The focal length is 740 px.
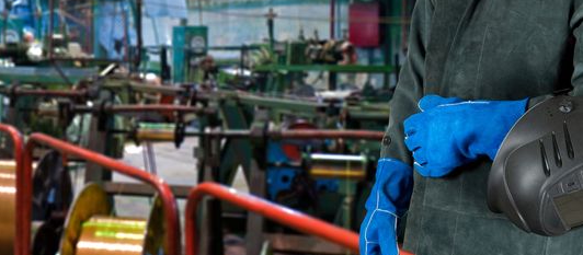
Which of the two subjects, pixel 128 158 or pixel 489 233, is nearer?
pixel 489 233

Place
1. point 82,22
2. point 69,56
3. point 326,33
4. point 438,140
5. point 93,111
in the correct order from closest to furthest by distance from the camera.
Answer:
point 438,140 < point 93,111 < point 69,56 < point 82,22 < point 326,33

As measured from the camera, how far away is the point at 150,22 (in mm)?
22328

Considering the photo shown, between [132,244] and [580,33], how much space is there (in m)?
3.49

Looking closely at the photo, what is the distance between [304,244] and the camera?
4.43 metres

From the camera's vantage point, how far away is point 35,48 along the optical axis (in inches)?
465

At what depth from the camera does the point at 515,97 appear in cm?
119

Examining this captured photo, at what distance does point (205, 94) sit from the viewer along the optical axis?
629 cm

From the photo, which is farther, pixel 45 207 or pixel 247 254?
pixel 45 207

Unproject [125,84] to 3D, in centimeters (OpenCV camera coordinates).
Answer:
(-170, -44, 752)

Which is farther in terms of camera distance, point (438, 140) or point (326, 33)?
point (326, 33)

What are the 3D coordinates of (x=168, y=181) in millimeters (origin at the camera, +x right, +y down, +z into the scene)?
(-1655, 720, 9866)

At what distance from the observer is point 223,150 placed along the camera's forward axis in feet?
20.3

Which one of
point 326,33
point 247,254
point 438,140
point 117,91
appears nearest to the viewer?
point 438,140

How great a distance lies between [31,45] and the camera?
11849mm

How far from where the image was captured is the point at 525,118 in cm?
104

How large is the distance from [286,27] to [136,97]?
36.4ft

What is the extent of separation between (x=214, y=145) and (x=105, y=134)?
1171 mm

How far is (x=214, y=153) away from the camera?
4.34 metres

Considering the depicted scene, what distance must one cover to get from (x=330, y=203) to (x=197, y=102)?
59.2 inches

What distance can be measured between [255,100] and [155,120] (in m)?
2.74

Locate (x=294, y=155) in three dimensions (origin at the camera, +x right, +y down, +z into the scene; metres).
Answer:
(0.02, 0.23, 6.10)

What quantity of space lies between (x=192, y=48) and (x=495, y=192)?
50.4 feet
